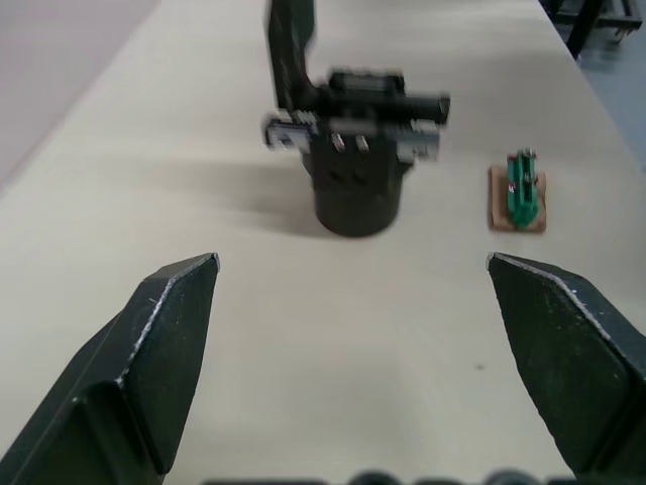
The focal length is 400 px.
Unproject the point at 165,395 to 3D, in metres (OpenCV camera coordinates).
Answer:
(-0.027, 0.027, 0.068)

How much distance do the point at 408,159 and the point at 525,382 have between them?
11.1cm

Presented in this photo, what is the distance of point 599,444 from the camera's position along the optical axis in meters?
0.07

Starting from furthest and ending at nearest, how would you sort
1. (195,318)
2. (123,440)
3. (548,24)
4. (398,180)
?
(548,24)
(398,180)
(195,318)
(123,440)

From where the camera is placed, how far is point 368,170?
17.2cm

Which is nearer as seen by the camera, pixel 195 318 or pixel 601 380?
pixel 601 380

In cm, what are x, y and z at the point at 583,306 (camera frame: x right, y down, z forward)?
(4.5, 1.1, 6.8)

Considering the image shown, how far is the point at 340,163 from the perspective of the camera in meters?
0.17

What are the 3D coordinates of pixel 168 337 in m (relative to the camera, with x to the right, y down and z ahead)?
(-0.027, 0.017, 0.070)

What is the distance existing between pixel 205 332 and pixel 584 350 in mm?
75

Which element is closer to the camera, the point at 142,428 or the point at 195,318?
the point at 142,428

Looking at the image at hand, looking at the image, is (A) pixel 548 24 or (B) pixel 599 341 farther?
(A) pixel 548 24

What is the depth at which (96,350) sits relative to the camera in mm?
62

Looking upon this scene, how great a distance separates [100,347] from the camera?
0.06m

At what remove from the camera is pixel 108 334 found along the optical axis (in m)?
0.06

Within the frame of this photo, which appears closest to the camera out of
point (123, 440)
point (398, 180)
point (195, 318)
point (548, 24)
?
point (123, 440)

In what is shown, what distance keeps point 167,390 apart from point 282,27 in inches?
5.19

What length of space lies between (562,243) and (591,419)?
15.5 centimetres

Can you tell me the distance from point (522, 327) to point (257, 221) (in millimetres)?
155

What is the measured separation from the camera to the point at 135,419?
0.06 m

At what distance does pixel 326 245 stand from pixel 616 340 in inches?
5.99

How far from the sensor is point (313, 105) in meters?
0.18

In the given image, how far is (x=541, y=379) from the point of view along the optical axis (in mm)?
79
